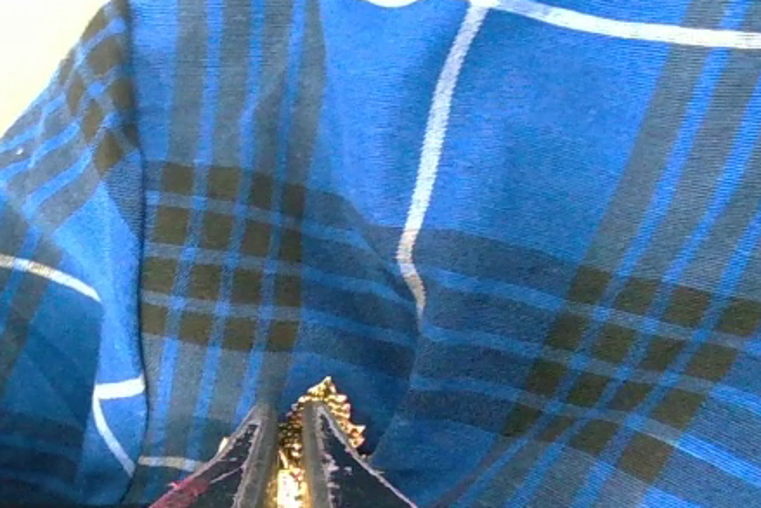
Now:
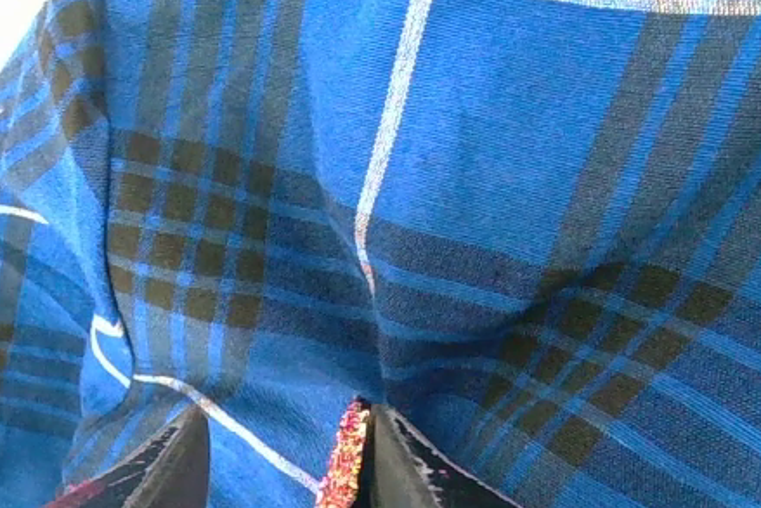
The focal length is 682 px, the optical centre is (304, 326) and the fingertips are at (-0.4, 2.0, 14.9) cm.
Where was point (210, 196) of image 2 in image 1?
[246, 222]
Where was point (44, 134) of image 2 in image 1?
[70, 172]
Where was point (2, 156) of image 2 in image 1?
[27, 198]
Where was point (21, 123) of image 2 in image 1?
[44, 163]
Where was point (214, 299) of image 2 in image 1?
[252, 327]
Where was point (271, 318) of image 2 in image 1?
[308, 342]
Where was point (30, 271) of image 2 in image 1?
[29, 344]
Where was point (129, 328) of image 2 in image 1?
[151, 380]
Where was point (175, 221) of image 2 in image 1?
[212, 250]
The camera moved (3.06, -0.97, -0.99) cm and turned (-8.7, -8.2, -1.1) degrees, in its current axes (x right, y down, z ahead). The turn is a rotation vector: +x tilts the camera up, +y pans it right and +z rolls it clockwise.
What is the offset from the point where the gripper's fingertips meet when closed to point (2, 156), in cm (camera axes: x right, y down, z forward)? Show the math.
In image 1: (27, 198)
Lens distortion: small
With the camera's turn undone = (27, 198) rotated by (8.7, 8.2, 1.1) degrees = (130, 91)
Parallax in x = 130 − 2 = 128 px
Pixels from centre = 130 − 304 = -174 px
Depth = (focal length × move right − pixels from centre × move ahead) ÷ parallax = (682 × 3.06 − (-174) × (-0.99)) ÷ 128 = (2086.92 − 172.26) ÷ 128 = 1914.66 ÷ 128 = 15.0 cm
Right of the camera = (x − centre x) × depth ÷ focal length = (2 − 304) × 15.0 ÷ 682 = -6.6 cm
Down from the camera = (y − centre y) × depth ÷ focal length = (156 − 326) × 15.0 ÷ 682 = -3.7 cm
Offset = (right, down, depth) − fingertips = (-6.6, -3.7, 15.0) − (-0.4, 2.0, 14.9) = (-6.2, -5.7, 0.1) cm
Would closing now pinch that exact spot? no
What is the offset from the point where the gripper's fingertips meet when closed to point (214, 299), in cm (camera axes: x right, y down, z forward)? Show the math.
In image 1: (252, 327)
Lens distortion: small
With the camera's turn undone = (252, 327) rotated by (8.7, 8.2, 1.1) degrees = (351, 222)
Parallax in x = 351 − 214 = 137 px
Pixels from centre = 351 − 304 = 47 px
Depth = (focal length × move right − pixels from centre × move ahead) ÷ parallax = (682 × 3.06 − 47 × (-0.99)) ÷ 137 = (2086.92 − (-46.53)) ÷ 137 = 2133.45 ÷ 137 = 15.6 cm
Right of the camera = (x − centre x) × depth ÷ focal length = (214 − 304) × 15.6 ÷ 682 = -2.1 cm
Down from the camera = (y − centre y) × depth ÷ focal length = (299 − 326) × 15.6 ÷ 682 = -0.6 cm
Offset = (right, down, depth) − fingertips = (-2.1, -0.6, 15.6) − (-0.4, 2.0, 14.9) = (-1.7, -2.6, 0.7) cm
Would closing now pinch that exact spot? no
